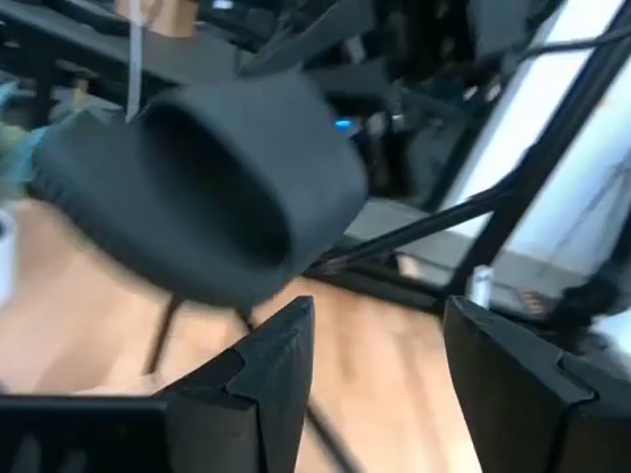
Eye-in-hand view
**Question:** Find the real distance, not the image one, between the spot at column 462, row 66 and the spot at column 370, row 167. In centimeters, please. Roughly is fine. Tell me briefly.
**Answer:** Close to 8 cm.

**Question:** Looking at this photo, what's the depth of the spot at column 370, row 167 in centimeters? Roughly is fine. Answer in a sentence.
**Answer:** I'd estimate 27 cm.

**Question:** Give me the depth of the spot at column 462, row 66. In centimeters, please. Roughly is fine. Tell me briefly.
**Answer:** Roughly 22 cm.

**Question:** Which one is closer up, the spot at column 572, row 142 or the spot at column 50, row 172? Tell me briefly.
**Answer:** The spot at column 50, row 172, it seems.

